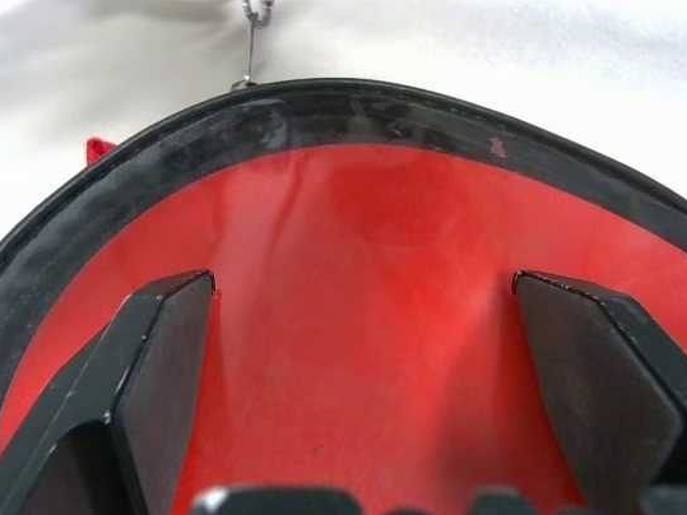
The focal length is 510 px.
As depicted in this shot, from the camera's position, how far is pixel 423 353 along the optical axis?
0.333ft

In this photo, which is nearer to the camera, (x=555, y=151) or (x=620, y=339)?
(x=620, y=339)

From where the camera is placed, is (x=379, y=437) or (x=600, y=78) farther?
(x=600, y=78)

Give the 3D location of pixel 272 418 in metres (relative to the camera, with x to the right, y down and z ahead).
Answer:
(-0.013, 0.030, 0.095)

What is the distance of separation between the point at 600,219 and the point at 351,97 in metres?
0.07

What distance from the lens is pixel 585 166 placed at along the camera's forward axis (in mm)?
130

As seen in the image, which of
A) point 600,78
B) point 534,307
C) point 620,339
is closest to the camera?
point 620,339

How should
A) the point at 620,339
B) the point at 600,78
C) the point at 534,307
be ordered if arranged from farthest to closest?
1. the point at 600,78
2. the point at 534,307
3. the point at 620,339

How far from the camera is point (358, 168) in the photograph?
0.12 metres

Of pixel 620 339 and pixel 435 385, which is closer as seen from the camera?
pixel 620 339

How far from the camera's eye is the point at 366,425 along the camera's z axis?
0.10 metres

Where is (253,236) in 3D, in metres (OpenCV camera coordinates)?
(-0.021, -0.005, 0.115)

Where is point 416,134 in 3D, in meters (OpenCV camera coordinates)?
(0.019, -0.033, 0.134)

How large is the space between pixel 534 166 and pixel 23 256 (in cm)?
12.4

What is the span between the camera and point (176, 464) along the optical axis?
0.08 metres

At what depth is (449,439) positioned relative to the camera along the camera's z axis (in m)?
0.10

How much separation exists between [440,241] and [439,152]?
0.03 m

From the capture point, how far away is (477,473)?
90 millimetres

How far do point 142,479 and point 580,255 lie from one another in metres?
0.10

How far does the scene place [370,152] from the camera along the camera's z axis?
0.419 ft

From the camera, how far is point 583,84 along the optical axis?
167 mm

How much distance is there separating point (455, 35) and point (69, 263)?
0.15 metres
